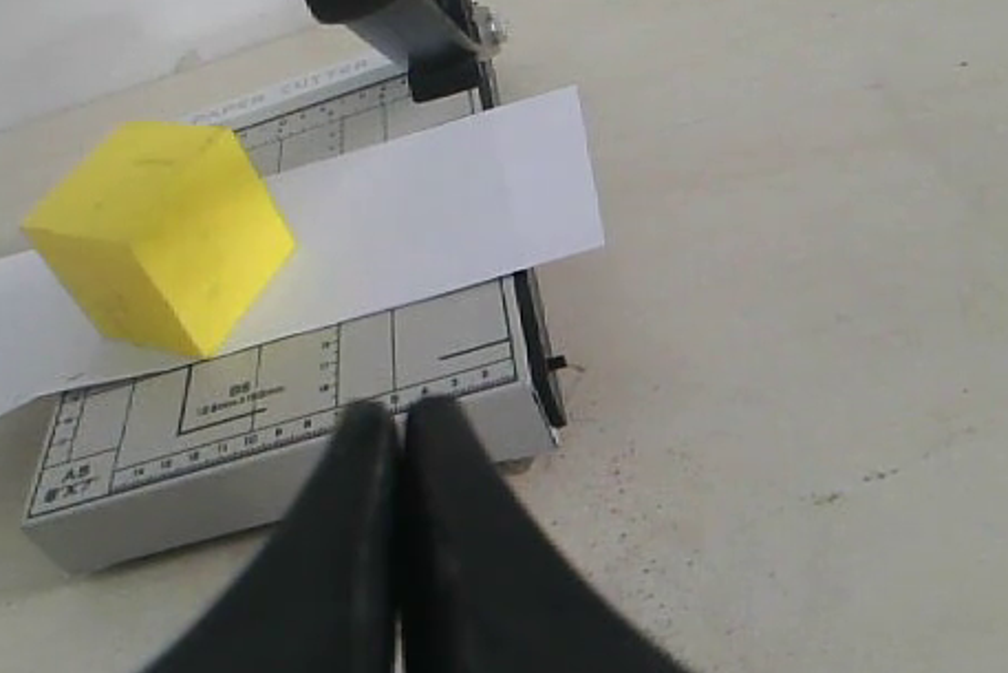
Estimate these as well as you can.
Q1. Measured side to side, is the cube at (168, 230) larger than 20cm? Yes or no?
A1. no

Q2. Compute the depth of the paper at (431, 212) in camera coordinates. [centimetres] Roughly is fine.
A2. Around 41cm.

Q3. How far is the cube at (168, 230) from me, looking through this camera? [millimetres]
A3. 364mm.

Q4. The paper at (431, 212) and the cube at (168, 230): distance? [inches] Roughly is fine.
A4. Estimated: 4in.

